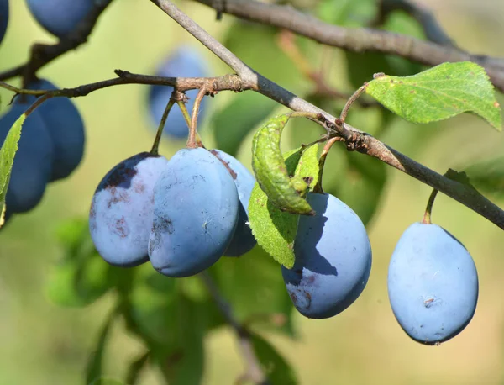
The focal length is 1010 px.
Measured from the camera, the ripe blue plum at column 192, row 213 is 31.8 cm away.
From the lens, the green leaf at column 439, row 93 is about 30.6 cm away.
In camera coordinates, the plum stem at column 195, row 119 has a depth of 33.4 cm.
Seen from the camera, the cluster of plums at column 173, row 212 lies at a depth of 31.9 cm.
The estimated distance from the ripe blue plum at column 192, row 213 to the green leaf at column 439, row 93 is 8.5 cm.
